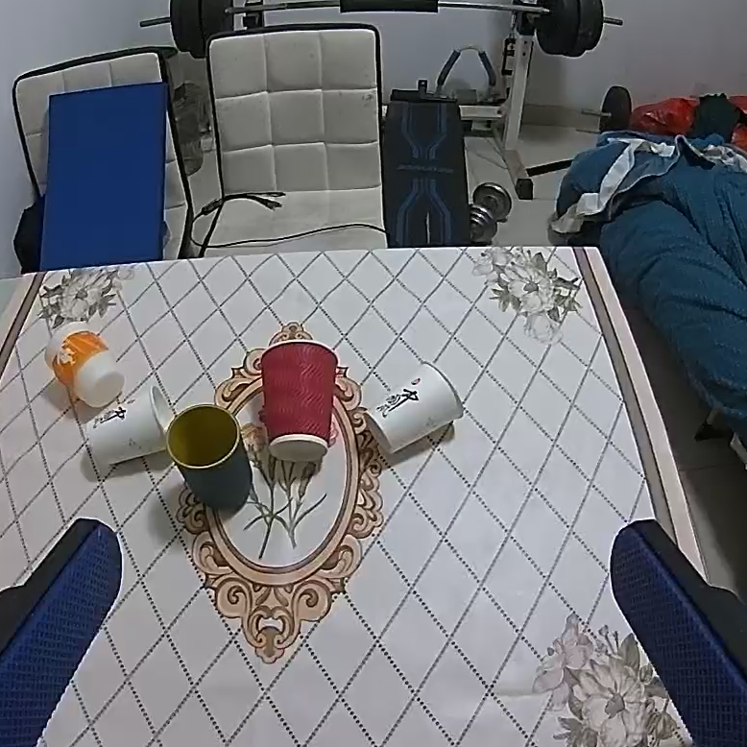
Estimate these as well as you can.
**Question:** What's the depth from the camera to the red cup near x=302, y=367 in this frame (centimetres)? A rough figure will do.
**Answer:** 63 cm.

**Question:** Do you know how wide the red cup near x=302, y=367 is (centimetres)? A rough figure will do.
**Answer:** Probably around 7 cm.

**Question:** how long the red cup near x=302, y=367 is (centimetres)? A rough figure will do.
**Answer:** Around 13 cm long.

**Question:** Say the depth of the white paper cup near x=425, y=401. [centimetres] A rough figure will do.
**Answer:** Maybe 62 cm.

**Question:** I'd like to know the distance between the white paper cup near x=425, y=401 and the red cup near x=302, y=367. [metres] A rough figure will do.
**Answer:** It comes to 0.14 m.

